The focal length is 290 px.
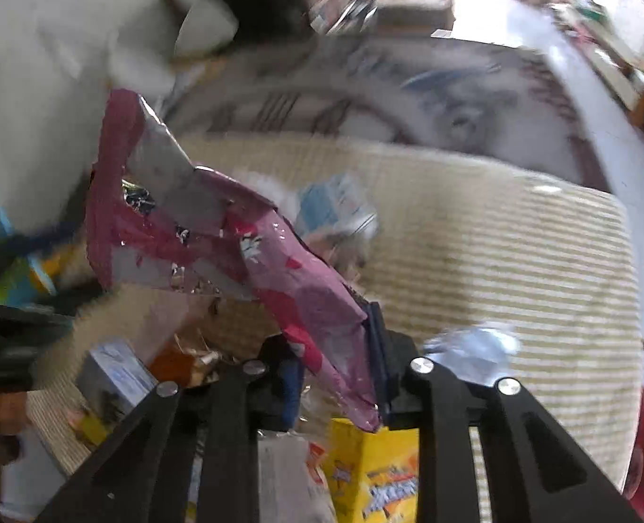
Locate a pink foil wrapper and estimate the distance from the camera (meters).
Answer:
(265, 249), 0.086 meters

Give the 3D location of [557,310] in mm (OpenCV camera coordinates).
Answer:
(197, 46, 184)

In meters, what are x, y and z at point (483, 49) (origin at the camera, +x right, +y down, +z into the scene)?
(0.286, -0.374, 0.357)

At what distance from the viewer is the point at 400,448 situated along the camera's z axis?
0.466 ft

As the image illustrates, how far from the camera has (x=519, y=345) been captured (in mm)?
184

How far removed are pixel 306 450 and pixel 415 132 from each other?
12.45 inches

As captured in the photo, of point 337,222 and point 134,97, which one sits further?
point 337,222

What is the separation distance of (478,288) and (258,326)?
17.1 cm

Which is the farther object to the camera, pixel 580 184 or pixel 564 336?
pixel 580 184

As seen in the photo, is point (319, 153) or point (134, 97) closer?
point (134, 97)

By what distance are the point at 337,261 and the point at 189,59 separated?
2.182ft

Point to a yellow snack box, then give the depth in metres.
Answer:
(378, 485), 0.128 metres

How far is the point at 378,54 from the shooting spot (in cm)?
38.8

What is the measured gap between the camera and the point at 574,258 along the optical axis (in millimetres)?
196

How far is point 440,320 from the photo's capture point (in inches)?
8.21

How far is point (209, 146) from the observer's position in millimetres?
356

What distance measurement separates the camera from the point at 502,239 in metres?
0.222

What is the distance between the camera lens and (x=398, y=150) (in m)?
0.284

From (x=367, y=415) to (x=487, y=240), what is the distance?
200mm
